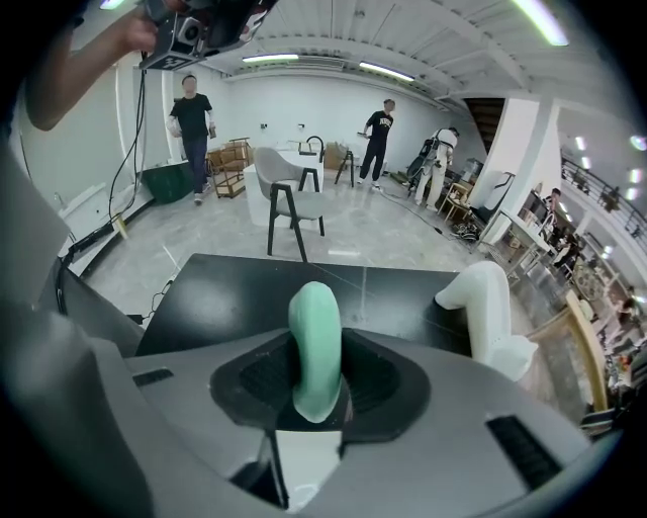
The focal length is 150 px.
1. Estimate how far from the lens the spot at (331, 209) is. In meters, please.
2.02
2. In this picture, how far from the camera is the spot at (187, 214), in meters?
1.57
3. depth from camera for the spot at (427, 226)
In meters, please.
2.09
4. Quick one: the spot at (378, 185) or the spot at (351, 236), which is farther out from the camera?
spot at (378, 185)
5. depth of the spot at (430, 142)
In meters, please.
2.00
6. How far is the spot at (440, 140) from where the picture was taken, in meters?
1.81
